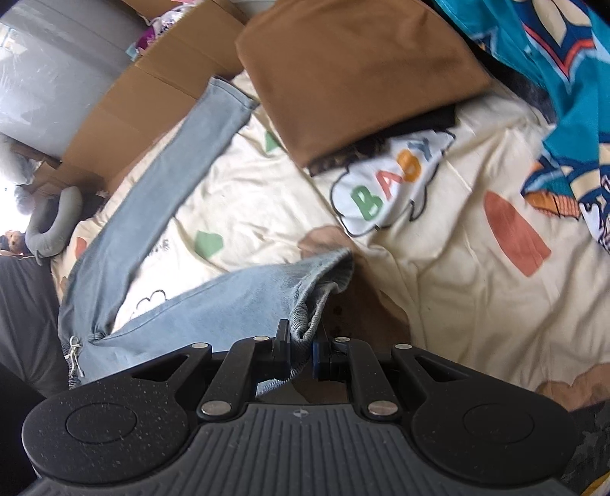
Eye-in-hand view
Depth estimate for the folded brown garment at (x=354, y=72), please. (in inches) A rough figure will do. Tell me briefly.
It's 11in away.
How far does pixel (x=93, y=365) sit from pixel (x=358, y=78)? (in inches) A rough figure will do. Tell me briefly.
Best guess: 32in.
Does pixel (x=373, y=165) lie beyond 30in of the camera?
no
Which is farther out, pixel (x=358, y=78) or pixel (x=81, y=110)? Tell me briefly.
Pixel (x=81, y=110).
From where this photo was taken, how far away is pixel (x=93, y=365)? (in inches) A rough figure will do. Tell me briefly.
Close to 21in.
Okay, how far behind pixel (x=480, y=445) does pixel (x=78, y=278) sit? (in inches) A rough figure will do. Tell me briefly.
Pixel (x=78, y=278) is farther by 26in.
Work out how far pixel (x=445, y=272) is from the camera's viewpoint. (in inches) A rough figure will do. Tell me briefly.
The camera is 11in from pixel (x=445, y=272).
Could you tell me how far apart the folded brown garment at (x=354, y=72) and pixel (x=373, y=165) really are? (in inches) A rough figure will do. Tell me briefly.
Approximately 5in.
